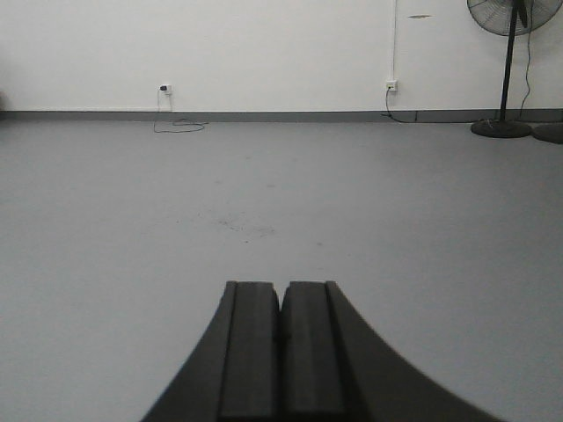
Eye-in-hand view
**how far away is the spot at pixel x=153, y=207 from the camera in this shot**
~2.44 meters.

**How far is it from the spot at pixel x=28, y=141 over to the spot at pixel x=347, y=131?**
~2.88 meters.

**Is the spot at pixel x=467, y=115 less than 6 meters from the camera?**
Yes.

